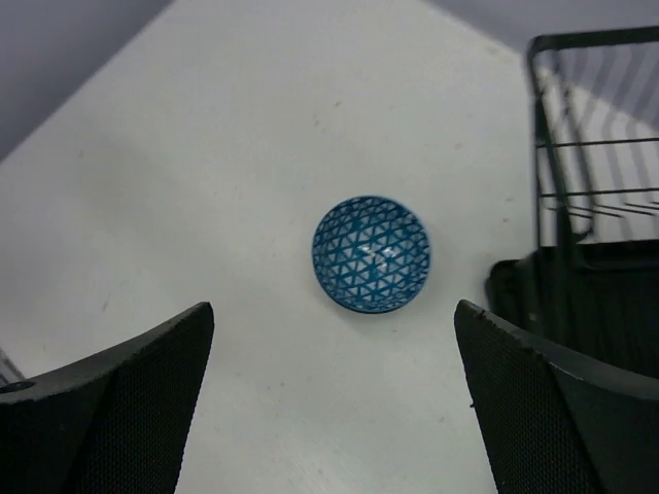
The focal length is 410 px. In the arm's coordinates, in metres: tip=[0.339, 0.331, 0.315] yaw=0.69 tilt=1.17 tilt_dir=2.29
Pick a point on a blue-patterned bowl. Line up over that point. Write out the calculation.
Blue-patterned bowl: pixel (372, 246)
Going straight down, the gripper lands at: (358, 351)
Error right in the image ≈ 0.016 m
Error up in the image ≈ 0.111 m
Image right, in the arm's axes = (cos(yaw), sin(yaw)) = (cos(0.69), sin(0.69)) = (0.771, 0.637)
Image up, in the arm's axes = (-sin(yaw), cos(yaw)) = (-0.637, 0.771)
Move = error right · image right + error up · image up = 0.016 · (0.771, 0.637) + 0.111 · (-0.637, 0.771) = (-0.058, 0.096) m
New position = tip + move = (0.339, 0.331) + (-0.058, 0.096) = (0.281, 0.427) m
Length of the move = √((-0.058)² + 0.096²) = 0.112 m
Already lined up (within 0.02 m)? 0.112 ≥ 0.02, so no
